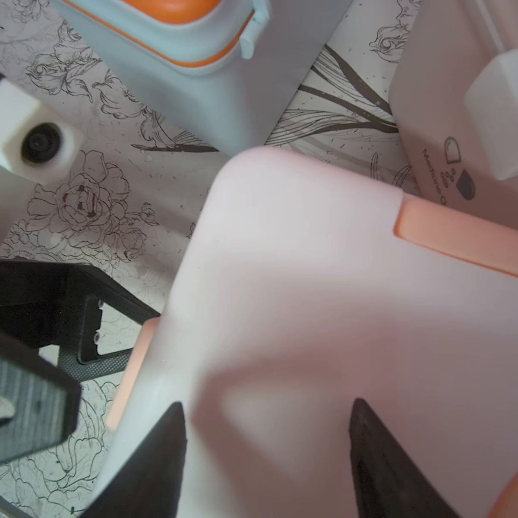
How close are the fingertips to the white latch seen at (516, 128), distance-wise in cm? 14.9 cm
